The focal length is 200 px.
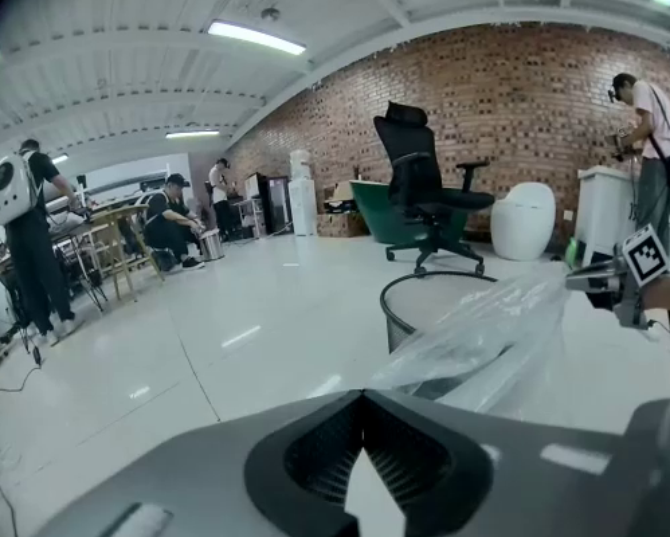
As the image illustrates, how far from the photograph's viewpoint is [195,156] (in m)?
4.742

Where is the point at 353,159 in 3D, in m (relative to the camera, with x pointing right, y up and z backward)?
(0.225, 1.502, -2.653)

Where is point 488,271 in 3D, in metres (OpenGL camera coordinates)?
(0.911, 0.002, -1.018)

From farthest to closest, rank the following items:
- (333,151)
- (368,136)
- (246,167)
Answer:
(246,167) → (333,151) → (368,136)

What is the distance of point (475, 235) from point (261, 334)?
2.154 metres

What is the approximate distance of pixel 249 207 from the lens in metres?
4.144

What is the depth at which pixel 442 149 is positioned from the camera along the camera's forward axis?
1854 millimetres

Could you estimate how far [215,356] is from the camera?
1.959 feet

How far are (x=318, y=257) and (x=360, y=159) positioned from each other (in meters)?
1.669

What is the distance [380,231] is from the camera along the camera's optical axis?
2.000 meters

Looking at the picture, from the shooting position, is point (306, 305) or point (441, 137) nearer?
point (306, 305)

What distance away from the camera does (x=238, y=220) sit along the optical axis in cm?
449.7

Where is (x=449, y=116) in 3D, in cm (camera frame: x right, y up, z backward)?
(111.0, 163.5, -168.8)

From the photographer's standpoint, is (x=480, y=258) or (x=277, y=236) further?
(x=277, y=236)

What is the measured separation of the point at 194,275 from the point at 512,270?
251.7 centimetres

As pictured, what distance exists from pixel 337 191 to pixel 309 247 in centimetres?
88.4

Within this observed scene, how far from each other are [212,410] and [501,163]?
2570 millimetres

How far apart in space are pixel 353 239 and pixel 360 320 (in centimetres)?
174.4

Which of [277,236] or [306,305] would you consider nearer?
[306,305]

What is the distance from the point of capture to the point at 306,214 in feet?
10.021

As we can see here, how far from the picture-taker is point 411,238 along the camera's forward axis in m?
1.824

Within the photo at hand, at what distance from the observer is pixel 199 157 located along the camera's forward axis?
4.820 metres

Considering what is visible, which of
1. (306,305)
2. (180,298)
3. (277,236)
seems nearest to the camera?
(306,305)
